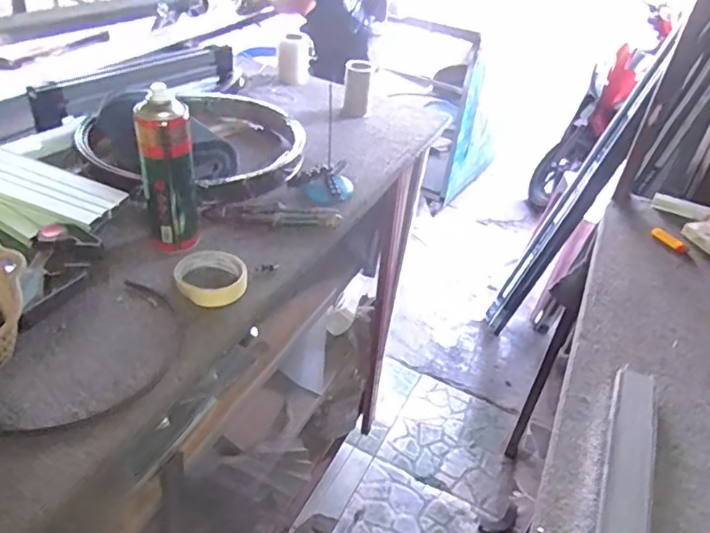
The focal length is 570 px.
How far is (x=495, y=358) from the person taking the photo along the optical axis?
216.6cm

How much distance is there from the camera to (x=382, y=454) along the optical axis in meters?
1.78

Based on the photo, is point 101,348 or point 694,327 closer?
point 101,348

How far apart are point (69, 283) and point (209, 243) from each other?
0.19 metres

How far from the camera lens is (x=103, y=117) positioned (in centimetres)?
99.2

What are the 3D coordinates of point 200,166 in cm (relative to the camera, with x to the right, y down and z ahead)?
(-25.0, -16.1, 91.9)

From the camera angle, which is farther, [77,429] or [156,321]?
[156,321]

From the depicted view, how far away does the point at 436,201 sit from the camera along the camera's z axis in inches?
114.34

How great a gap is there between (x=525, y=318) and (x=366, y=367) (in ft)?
3.44

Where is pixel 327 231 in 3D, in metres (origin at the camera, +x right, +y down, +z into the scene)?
(-0.043, -0.054, 0.868)

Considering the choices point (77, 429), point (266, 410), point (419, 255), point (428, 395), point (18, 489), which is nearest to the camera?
point (18, 489)

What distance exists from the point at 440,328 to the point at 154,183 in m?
1.70

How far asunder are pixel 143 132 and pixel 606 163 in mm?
1302

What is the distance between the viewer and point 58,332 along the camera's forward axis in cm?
64.1

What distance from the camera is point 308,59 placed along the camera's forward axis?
1.34 metres

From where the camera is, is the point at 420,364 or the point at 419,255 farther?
the point at 419,255

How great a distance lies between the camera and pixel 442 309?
7.802 ft

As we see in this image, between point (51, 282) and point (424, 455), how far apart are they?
1.39m

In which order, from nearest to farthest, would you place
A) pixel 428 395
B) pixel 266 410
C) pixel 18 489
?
pixel 18 489 → pixel 266 410 → pixel 428 395

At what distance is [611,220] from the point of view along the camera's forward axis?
1.17 metres

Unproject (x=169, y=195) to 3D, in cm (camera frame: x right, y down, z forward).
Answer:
(-24.5, -9.3, 74.9)

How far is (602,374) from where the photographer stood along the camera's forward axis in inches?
32.74

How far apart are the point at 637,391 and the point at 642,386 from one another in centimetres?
1.7
